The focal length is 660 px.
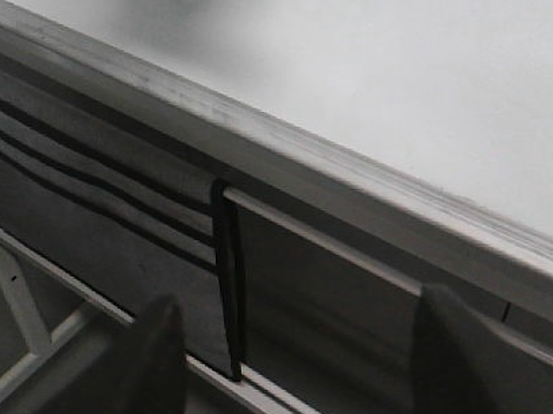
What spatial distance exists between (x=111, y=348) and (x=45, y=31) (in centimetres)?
42.4

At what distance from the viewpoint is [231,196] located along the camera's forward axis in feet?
1.668

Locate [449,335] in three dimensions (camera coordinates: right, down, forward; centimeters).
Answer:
(2.5, 1.8, 9.5)

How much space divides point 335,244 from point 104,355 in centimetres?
37.9

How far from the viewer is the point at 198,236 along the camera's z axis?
1.847 feet

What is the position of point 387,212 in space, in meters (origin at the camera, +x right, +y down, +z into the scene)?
(0.062, 0.003, 0.364)

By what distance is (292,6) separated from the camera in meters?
0.371

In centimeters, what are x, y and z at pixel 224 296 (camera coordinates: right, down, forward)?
(-4.7, 8.0, 60.6)

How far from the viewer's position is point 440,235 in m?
0.349

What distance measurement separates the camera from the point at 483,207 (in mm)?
332

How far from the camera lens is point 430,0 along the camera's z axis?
33.0 cm

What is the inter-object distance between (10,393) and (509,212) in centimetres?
102.7

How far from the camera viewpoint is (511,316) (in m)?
0.405

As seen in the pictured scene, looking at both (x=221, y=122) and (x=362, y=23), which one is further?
(x=221, y=122)

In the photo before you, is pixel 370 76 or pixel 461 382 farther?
pixel 370 76

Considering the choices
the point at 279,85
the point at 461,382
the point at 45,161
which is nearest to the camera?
the point at 461,382

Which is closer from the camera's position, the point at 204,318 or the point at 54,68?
the point at 54,68

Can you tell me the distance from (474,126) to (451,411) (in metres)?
0.255

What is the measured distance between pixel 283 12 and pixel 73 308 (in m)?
0.927

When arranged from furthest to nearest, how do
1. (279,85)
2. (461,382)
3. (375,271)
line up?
1. (375,271)
2. (279,85)
3. (461,382)

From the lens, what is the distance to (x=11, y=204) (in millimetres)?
789

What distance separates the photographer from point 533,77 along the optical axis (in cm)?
31.1

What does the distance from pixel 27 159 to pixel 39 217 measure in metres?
0.101
